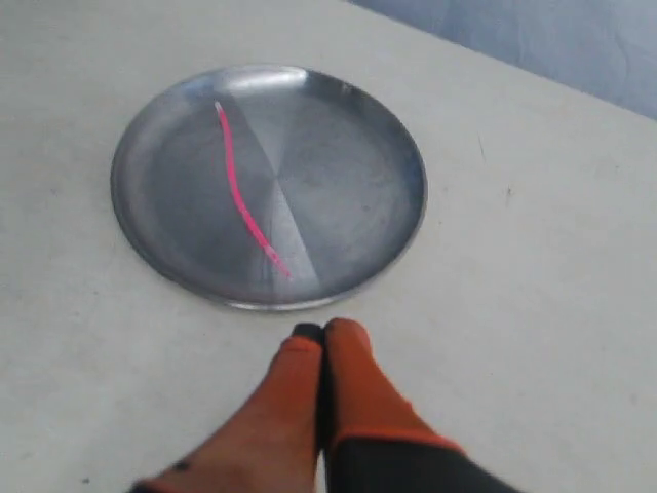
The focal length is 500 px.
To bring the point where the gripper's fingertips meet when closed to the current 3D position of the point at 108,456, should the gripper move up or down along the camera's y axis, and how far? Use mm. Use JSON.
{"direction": "down", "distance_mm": 107}

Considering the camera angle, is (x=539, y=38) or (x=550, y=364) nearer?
(x=550, y=364)

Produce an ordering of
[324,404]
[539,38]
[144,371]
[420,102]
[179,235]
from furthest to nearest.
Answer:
[539,38] > [420,102] > [179,235] > [144,371] > [324,404]

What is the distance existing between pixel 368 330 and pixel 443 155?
205mm

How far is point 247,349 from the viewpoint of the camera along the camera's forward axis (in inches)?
13.98

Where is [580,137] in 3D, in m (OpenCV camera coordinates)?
(0.259, -0.091, 0.522)

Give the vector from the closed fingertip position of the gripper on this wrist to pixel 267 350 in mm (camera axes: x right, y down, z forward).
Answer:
(-41, 56, 235)

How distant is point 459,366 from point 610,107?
37.0 centimetres

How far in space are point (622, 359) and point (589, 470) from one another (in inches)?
3.55

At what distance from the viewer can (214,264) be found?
0.393m

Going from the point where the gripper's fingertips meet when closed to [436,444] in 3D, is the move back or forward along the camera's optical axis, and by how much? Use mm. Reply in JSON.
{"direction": "back", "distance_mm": 49}

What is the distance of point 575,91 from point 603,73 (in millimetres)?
103

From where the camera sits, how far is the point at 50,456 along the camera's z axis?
304 millimetres

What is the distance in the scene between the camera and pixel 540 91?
564mm

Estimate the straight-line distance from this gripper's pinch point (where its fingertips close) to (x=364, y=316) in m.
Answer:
0.262

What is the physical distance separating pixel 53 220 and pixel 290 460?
0.404 metres

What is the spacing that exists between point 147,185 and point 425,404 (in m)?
0.282

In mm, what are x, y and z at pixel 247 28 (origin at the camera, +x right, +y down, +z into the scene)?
(-92, -230, 593)

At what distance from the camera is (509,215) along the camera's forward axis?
45.1 cm

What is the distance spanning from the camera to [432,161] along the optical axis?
48.4 cm

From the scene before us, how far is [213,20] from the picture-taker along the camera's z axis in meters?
0.597

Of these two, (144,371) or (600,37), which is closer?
(144,371)

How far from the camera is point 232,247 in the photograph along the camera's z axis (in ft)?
1.326

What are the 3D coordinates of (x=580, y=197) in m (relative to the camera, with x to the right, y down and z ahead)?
(0.233, -0.026, 0.469)

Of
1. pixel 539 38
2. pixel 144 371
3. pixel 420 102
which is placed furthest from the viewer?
pixel 539 38

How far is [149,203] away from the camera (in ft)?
1.380
